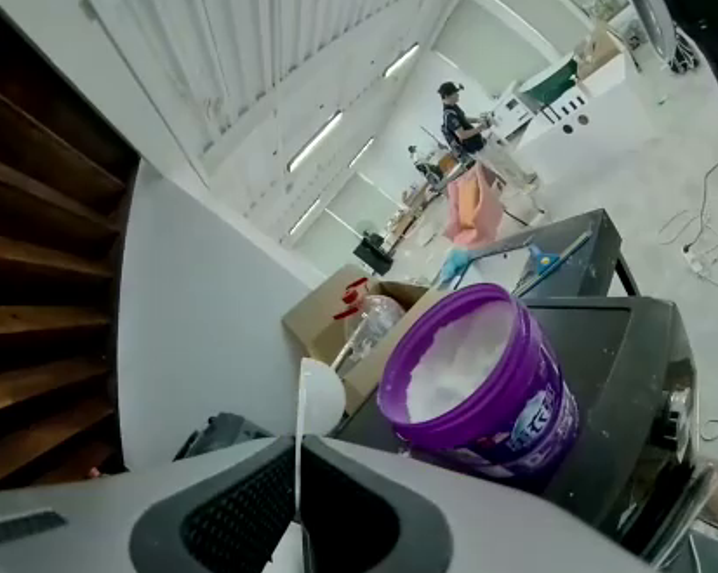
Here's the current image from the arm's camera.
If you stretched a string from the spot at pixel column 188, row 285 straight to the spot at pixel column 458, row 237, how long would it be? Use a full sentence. The straight-line distance between the spot at pixel column 188, row 285 and the spot at pixel column 458, row 237 is 2.76 m.
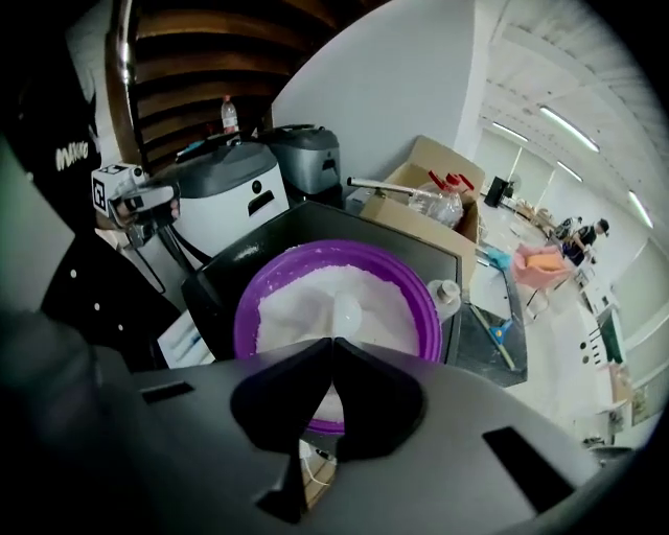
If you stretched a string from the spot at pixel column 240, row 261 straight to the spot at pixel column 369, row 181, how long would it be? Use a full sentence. The straight-line distance between the spot at pixel column 240, row 261 and the spot at pixel column 369, row 181 is 0.57 m.
